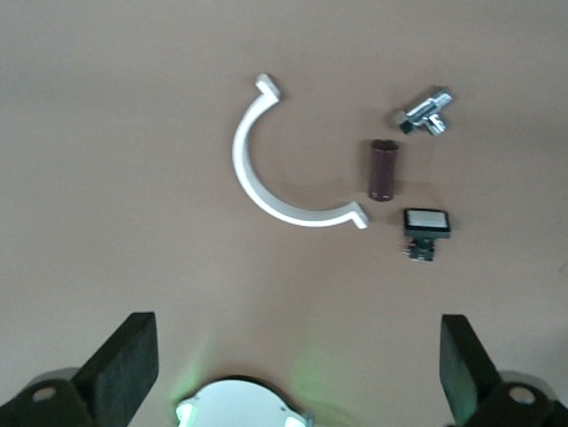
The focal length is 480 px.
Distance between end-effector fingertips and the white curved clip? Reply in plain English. 15.0 inches in a straight line.
